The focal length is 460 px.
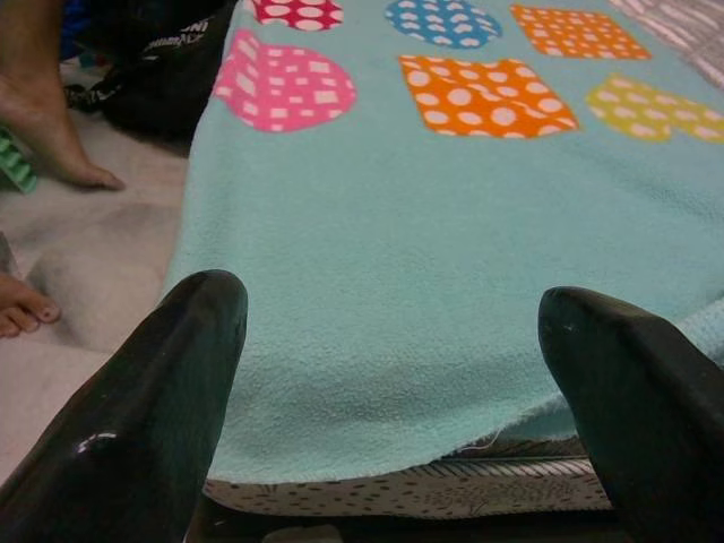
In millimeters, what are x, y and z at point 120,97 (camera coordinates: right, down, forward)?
(-491, -346, 915)

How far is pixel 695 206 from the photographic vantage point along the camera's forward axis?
12.38 inches

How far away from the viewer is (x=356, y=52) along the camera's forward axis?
418 mm

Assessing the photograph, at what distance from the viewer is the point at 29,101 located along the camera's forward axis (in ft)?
2.521

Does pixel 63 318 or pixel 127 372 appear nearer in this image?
pixel 127 372

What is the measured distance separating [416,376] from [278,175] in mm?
152

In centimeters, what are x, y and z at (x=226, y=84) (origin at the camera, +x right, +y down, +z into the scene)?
(-10.1, -13.5, 33.2)

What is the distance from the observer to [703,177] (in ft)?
1.126

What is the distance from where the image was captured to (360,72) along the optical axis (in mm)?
392

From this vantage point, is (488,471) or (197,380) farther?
(488,471)

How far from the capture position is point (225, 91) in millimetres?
325

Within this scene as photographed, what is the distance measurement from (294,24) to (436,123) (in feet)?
0.654

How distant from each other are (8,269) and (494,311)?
2.746ft

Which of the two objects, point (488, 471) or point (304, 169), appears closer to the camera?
point (488, 471)

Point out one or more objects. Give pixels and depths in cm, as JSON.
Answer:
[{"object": "blanket", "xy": [396, 284], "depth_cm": 23.8}]

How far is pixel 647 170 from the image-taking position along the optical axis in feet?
1.121

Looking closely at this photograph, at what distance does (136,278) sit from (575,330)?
79.7 cm

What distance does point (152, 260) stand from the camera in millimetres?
787
